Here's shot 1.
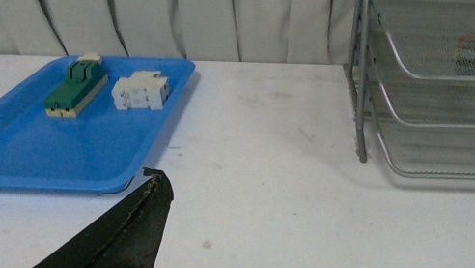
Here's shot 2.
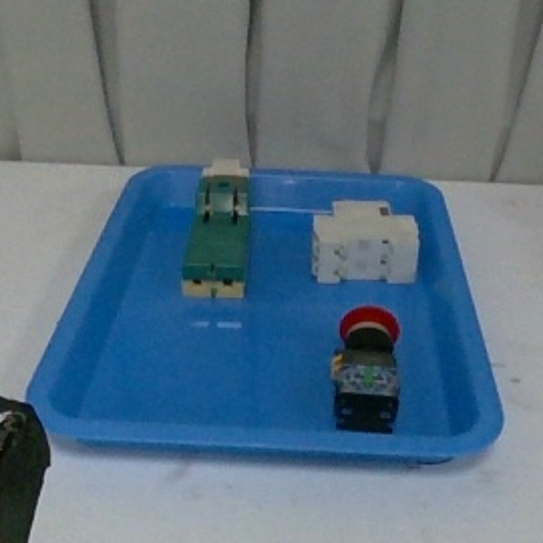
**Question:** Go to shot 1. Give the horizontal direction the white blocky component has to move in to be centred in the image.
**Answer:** right

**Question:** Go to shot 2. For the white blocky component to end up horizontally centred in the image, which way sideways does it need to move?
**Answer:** left

